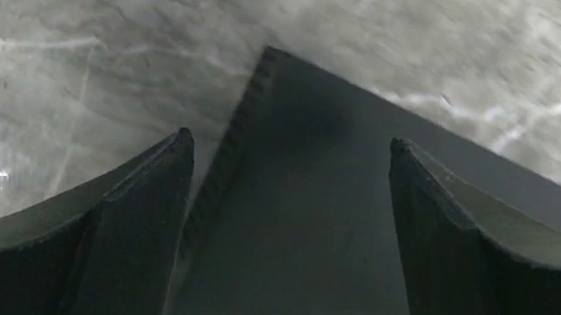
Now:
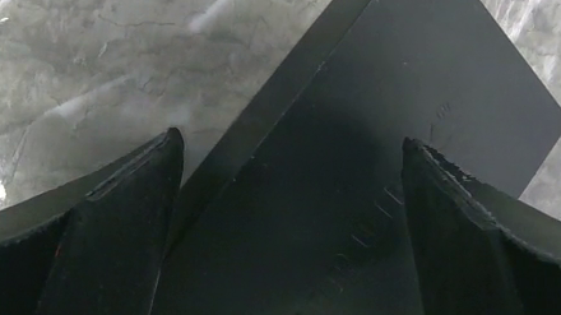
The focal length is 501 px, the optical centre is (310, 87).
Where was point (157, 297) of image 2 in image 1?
on the gripper
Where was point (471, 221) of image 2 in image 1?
on the gripper
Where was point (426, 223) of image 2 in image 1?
on the gripper
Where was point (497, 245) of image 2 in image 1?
on the gripper
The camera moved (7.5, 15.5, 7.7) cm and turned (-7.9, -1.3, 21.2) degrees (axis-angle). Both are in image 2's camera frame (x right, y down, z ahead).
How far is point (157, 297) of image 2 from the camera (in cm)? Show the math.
Match in image 1: it moves with the camera, so can't triangulate
Estimated depth ≈ 13.3 cm
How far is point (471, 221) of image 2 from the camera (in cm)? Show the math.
Match in image 1: it moves with the camera, so can't triangulate
Estimated depth ≈ 8.7 cm
